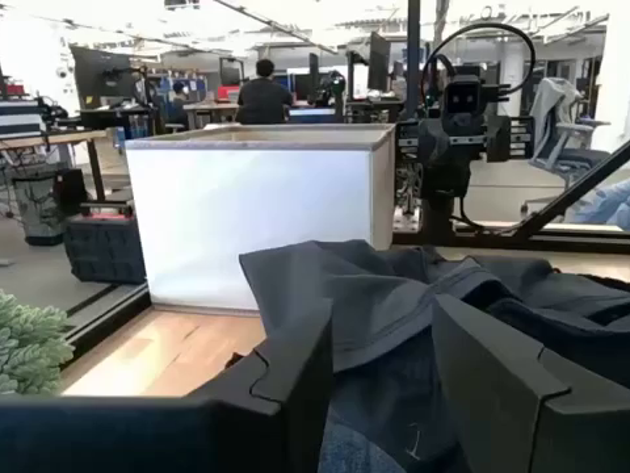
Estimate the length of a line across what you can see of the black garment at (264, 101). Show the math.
Real size ≈ 44.0 cm
Endpoints: (238, 101), (292, 101)
Size in the image = 292 − 238 = 54 px
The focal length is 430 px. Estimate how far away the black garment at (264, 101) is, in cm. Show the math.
Distance = focal length × real size / size in the image = 430 × 44.0 / 54 = 350.4 cm
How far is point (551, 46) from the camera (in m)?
4.430
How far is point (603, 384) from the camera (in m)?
0.062
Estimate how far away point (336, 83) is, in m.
2.929
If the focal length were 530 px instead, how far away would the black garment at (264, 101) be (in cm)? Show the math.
Distance = focal length × real size / size in the image = 530 × 44.0 / 54 = 431.9 cm
